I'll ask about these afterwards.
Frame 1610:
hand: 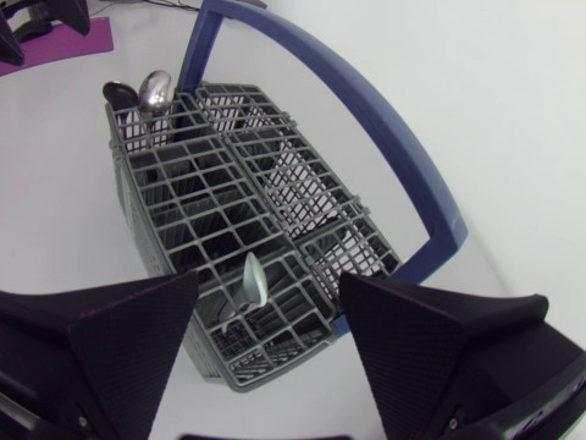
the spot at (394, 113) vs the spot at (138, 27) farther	The spot at (138, 27).
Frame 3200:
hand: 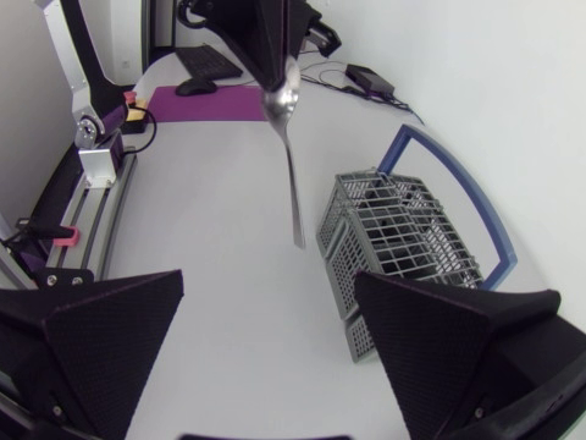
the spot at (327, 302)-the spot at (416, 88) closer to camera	The spot at (327, 302).
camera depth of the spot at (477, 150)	27.2 inches.
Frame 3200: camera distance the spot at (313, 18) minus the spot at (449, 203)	-16.7 inches.
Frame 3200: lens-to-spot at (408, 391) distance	2.8 inches.
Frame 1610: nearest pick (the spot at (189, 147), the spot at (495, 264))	The spot at (189, 147).
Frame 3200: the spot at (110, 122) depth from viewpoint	12.4 inches.
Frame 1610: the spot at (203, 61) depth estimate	7.2 inches.
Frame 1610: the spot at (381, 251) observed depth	7.6 inches.
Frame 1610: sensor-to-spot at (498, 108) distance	16.3 inches.
